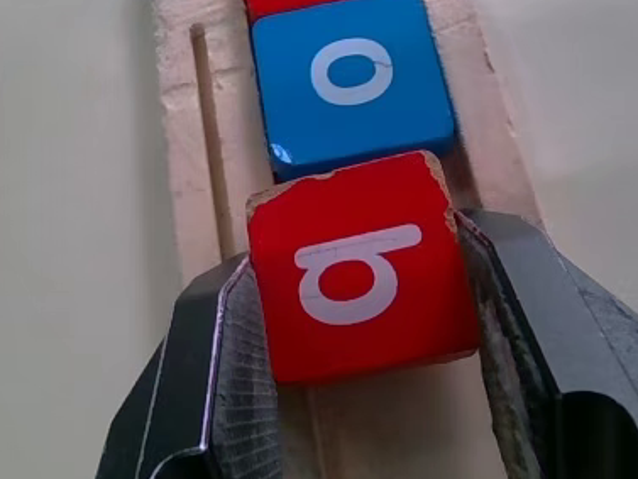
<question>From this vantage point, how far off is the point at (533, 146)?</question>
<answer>Approx. 12.6cm</answer>
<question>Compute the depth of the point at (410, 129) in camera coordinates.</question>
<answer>Approx. 11.3cm</answer>
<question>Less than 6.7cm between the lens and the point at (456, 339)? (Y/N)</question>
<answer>N</answer>
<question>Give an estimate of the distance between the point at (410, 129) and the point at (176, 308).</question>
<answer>Approx. 5.3cm</answer>
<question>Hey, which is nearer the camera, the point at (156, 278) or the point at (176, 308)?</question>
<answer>The point at (176, 308)</answer>
